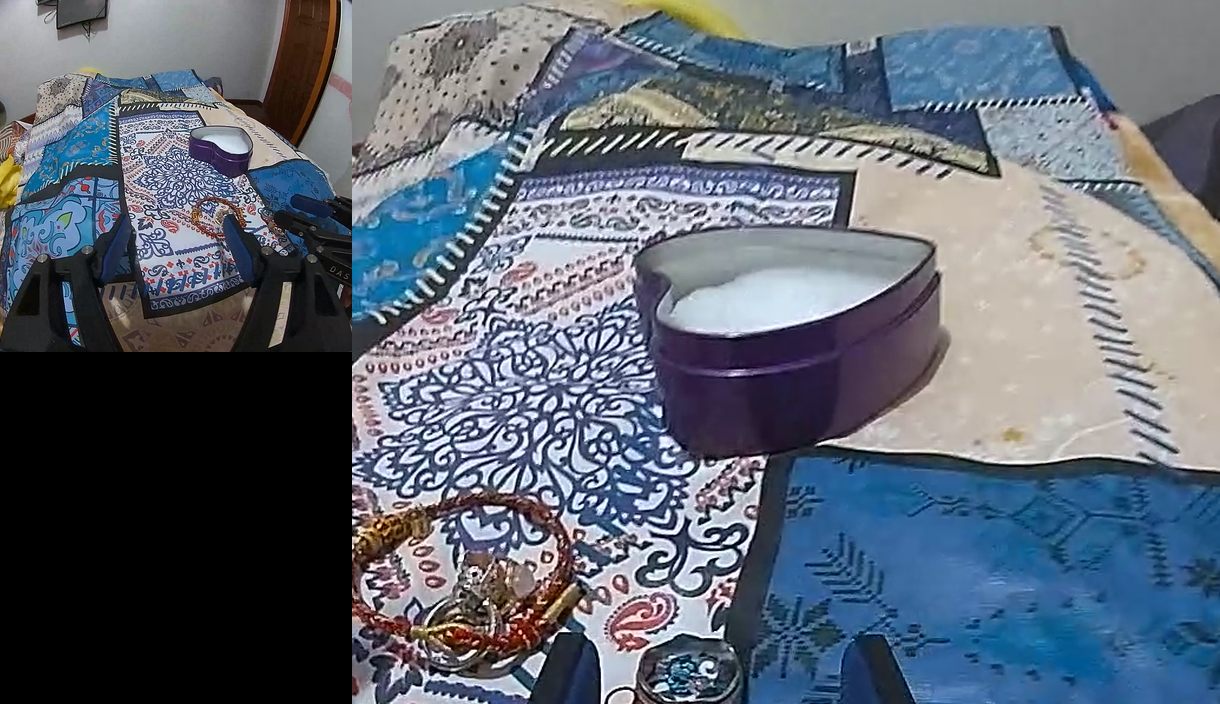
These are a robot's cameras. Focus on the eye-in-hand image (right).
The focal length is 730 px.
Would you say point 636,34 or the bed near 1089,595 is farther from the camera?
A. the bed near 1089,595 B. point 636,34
B
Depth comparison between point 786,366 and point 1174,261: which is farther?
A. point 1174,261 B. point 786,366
A
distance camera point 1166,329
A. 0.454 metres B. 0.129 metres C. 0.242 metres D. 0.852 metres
C
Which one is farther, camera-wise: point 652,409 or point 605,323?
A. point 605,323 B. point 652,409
A
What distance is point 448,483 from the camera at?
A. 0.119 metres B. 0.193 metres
B
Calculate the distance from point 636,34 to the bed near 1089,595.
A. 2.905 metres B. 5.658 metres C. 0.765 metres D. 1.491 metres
C
